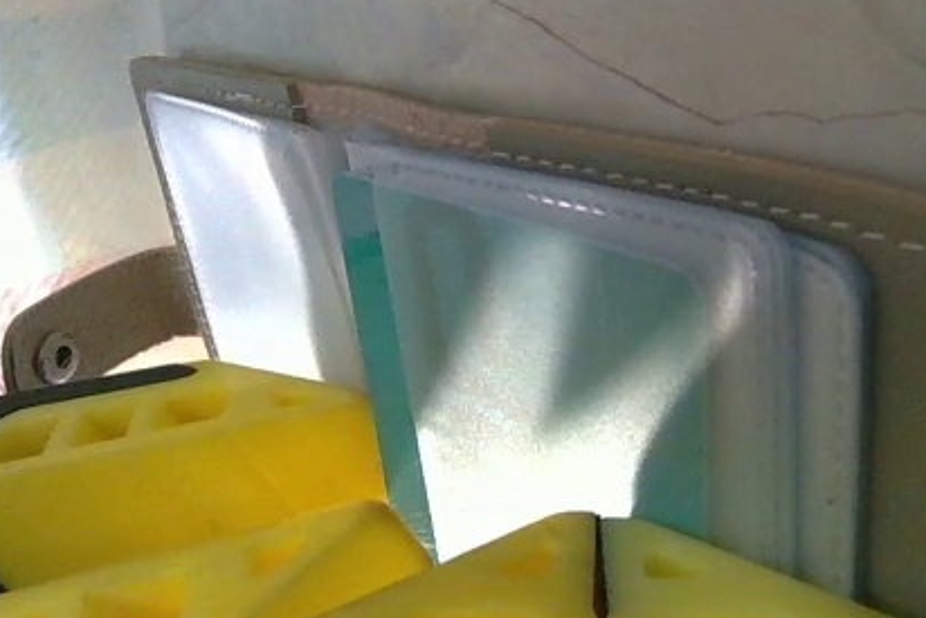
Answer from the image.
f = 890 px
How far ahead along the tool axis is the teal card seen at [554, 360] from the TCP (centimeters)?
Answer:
0.7 centimeters
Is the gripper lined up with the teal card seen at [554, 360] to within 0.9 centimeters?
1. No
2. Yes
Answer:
1.
